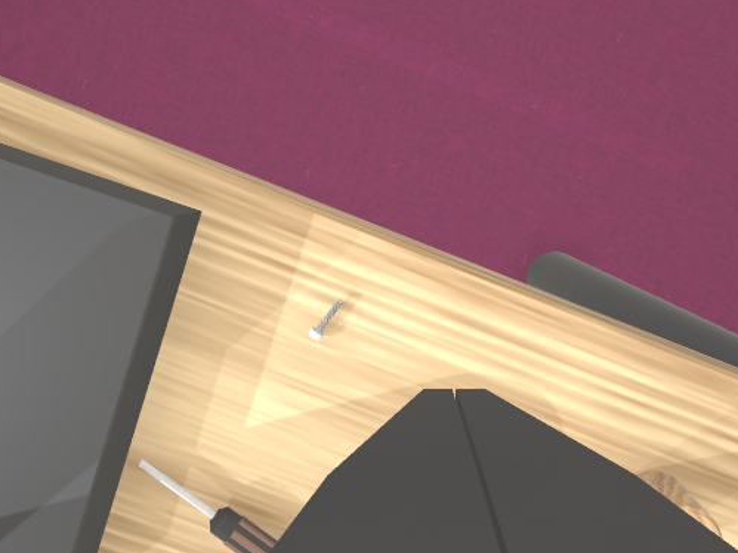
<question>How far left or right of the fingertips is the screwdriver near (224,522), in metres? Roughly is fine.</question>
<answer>0.08 left</answer>
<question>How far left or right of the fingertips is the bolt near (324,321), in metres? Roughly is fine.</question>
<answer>0.04 left</answer>
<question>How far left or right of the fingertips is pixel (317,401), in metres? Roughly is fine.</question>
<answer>0.05 left</answer>
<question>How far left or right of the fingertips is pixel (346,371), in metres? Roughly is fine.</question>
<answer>0.03 left</answer>
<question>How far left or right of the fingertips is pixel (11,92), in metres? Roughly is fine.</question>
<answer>0.17 left</answer>
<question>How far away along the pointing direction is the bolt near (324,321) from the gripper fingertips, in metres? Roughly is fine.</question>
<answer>0.12</answer>
